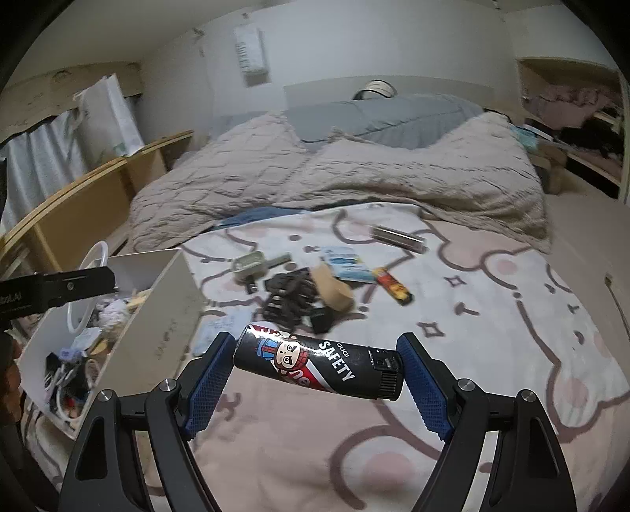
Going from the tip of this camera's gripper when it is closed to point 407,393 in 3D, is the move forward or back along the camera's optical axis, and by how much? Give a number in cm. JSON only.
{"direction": "forward", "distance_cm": 8.0}

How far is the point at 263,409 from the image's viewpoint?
22.1cm

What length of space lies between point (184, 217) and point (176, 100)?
100.0 centimetres

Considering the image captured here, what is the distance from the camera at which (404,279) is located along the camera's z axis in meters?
0.342

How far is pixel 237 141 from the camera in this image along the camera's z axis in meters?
0.704

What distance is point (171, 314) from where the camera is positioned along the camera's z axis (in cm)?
28.2

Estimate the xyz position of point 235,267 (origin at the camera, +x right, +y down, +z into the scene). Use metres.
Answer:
(-0.146, -0.008, 0.419)

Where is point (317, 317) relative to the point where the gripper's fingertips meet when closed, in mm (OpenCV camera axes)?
(-1, 19, 162)

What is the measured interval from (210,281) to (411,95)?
3.193 ft

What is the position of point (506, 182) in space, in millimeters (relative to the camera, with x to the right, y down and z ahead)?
(381, -179, 358)

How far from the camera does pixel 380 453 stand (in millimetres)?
165

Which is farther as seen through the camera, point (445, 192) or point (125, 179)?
point (125, 179)

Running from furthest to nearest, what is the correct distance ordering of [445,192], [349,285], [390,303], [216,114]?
[216,114], [445,192], [349,285], [390,303]

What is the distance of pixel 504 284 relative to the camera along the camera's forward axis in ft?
0.926

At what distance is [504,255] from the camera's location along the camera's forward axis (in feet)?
1.082

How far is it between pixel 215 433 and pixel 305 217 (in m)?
0.428

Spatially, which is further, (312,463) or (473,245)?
(473,245)

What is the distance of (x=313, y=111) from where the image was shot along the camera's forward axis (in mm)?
799

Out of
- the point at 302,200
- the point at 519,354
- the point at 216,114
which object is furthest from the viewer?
the point at 216,114

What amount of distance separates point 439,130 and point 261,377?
93.3 centimetres

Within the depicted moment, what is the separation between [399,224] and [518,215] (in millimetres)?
262

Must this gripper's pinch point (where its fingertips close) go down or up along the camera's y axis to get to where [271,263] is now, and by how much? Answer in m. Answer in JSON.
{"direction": "up", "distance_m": 0.050}

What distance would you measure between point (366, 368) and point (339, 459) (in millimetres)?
141

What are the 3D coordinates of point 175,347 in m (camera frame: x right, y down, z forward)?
(-0.194, 0.104, 0.279)

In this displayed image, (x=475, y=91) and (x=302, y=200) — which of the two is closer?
(x=302, y=200)

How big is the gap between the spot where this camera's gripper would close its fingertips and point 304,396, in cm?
13.6

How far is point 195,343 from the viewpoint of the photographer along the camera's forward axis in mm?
314
